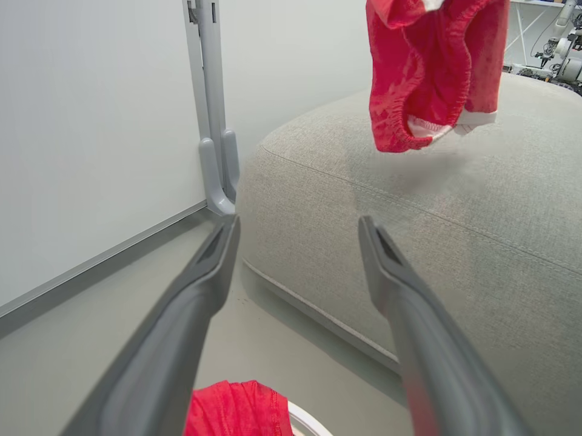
Between point (11, 22) and the garment at (423, 66), the distance is 518 millimeters.
Between the seat at (478, 231) and point (154, 175), the distance is 599 millimeters.
Between point (536, 243) and point (517, 363), the distance is 133 millimeters.
Between point (436, 334) and point (225, 329), the distance is 548 millimeters.
